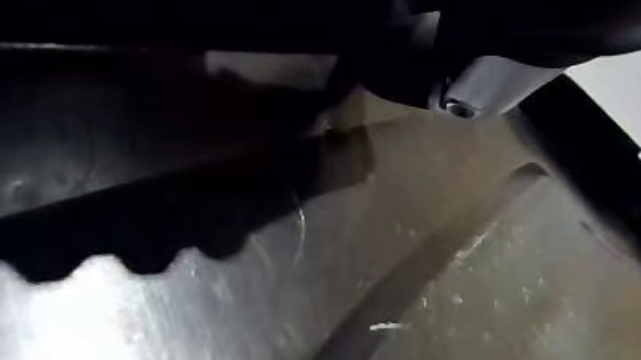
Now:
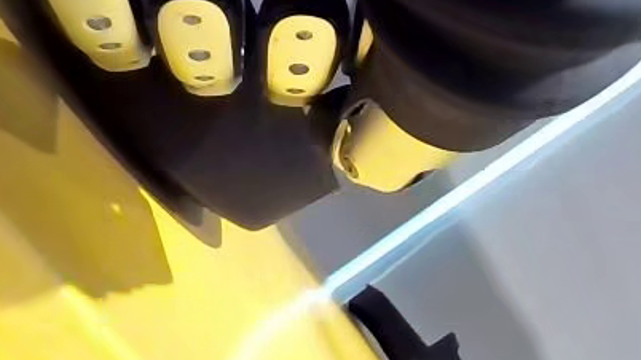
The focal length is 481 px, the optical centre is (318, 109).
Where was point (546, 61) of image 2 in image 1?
on the gripper
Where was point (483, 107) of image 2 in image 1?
on the gripper
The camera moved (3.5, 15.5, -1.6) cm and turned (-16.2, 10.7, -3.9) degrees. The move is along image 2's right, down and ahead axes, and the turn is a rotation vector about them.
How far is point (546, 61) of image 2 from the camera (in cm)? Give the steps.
Same point in image 1: it moves with the camera, so can't triangulate
Depth ≈ 6.8 cm
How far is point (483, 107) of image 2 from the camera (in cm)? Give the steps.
Same point in image 1: it moves with the camera, so can't triangulate
Depth ≈ 8.1 cm
